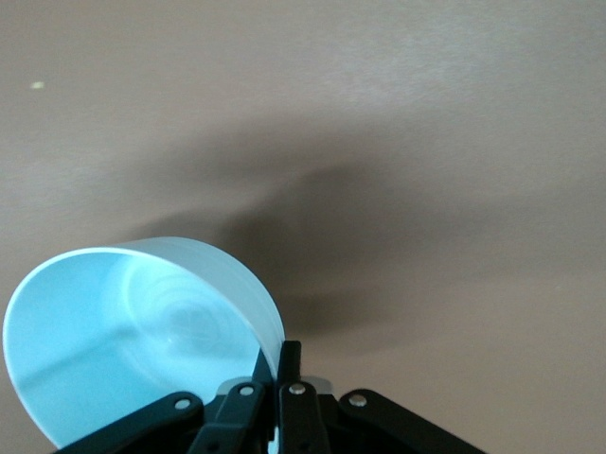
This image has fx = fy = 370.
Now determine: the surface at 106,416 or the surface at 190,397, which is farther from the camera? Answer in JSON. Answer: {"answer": "surface at 106,416"}
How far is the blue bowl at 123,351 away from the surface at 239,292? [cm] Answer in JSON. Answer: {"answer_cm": 8.2}
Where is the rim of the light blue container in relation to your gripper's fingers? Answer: The near part of the rim is between the tips of your black gripper fingers.
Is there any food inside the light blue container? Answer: No, the light blue container looks empty.
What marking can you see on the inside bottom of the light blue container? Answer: There are faint circular rings on the inside bottom of the container.
